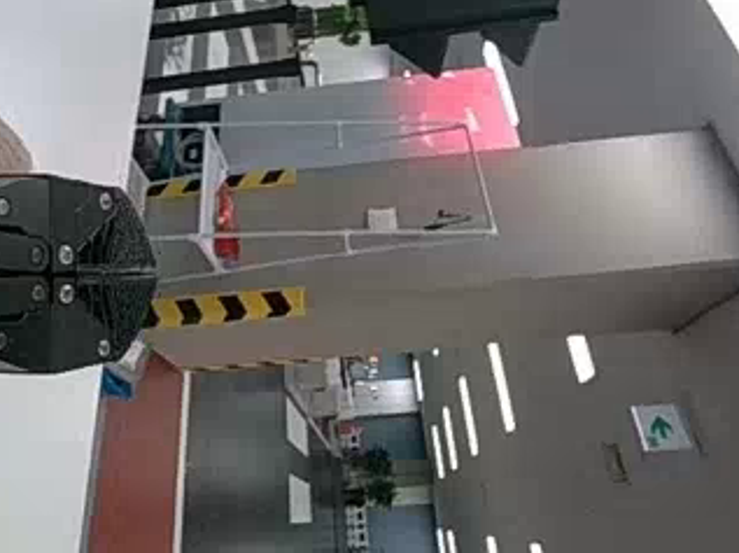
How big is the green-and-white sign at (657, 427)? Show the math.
Physical span ≈ 25.1 cm
Opposite edges: (636, 430), (687, 425)
Span in pixels = √((687 − 636)² + (430 − 425)²) = 51 px
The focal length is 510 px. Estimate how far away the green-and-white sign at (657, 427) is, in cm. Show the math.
Distance from the camera = focal length × physical span ÷ span in pixels = 510 × 25.1 ÷ 51 = 251.0 cm
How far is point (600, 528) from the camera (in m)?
3.833
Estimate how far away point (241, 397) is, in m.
4.293
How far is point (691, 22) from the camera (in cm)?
234.0
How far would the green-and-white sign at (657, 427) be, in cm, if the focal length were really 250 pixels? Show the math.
Distance from the camera = focal length × physical span ÷ span in pixels = 250 × 25.1 ÷ 51 = 123.0 cm
